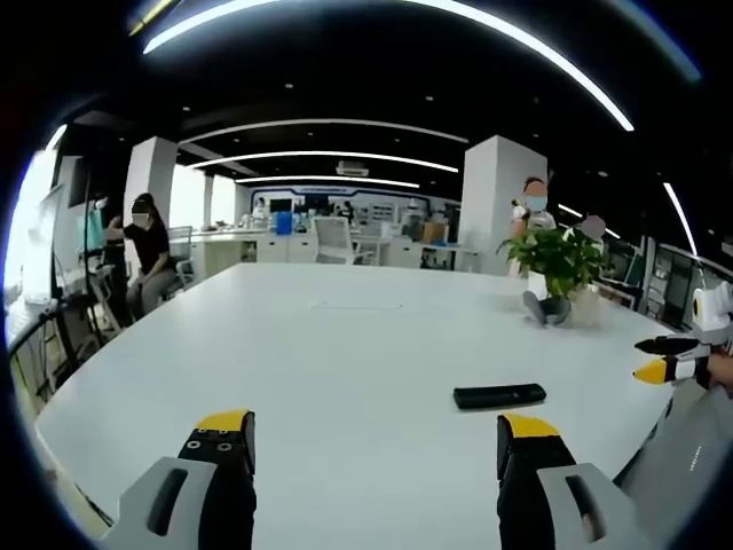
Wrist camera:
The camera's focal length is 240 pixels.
Prompt: From the camera, how far is the spot at (340, 119)?
Response: approx. 2.744 meters

Prompt: Depth estimate for the spot at (252, 325), please.
Response: approx. 0.470 meters

Prompt: Answer this for the image: the spot at (181, 206) closer to the camera than the spot at (197, 316)?
Response: no

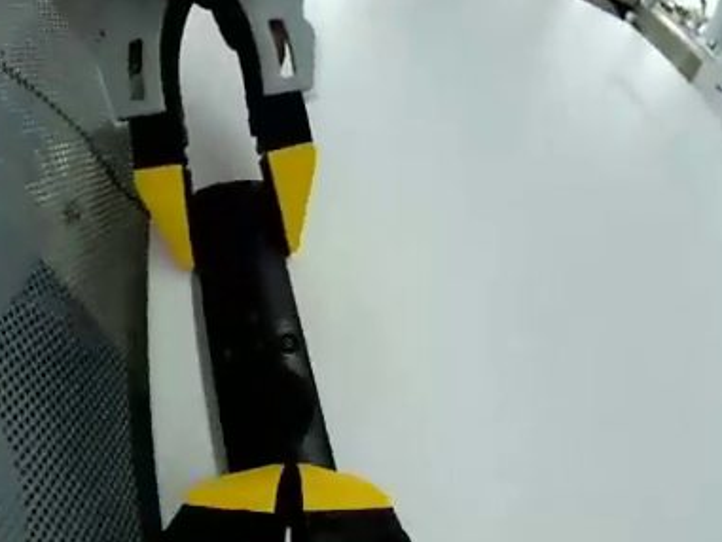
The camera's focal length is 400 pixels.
Prompt: From the camera, how far is the spot at (205, 124)?
Response: approx. 0.215 meters

Prompt: Depth estimate for the spot at (287, 173), please.
Response: approx. 0.165 meters

Prompt: Answer this for the image: the spot at (558, 139) closer to the camera than the spot at (311, 326)?
Response: no

